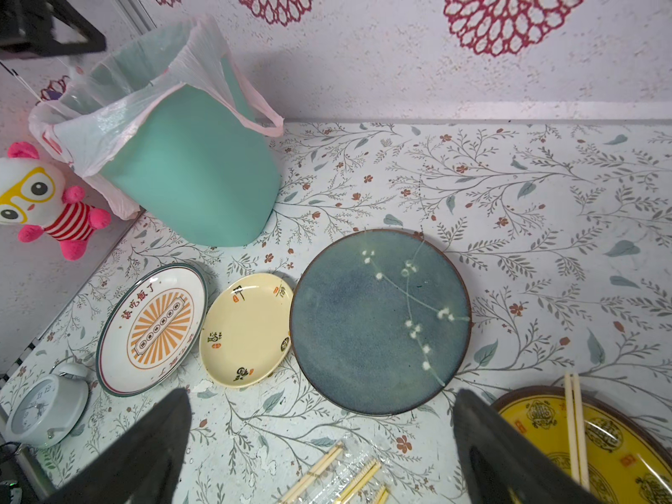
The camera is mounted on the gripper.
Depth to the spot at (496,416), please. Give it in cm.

Approximately 8.3 centimeters.

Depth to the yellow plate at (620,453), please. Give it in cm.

Approximately 24.8 centimeters.

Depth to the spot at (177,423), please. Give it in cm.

Approximately 8.6 centimeters.

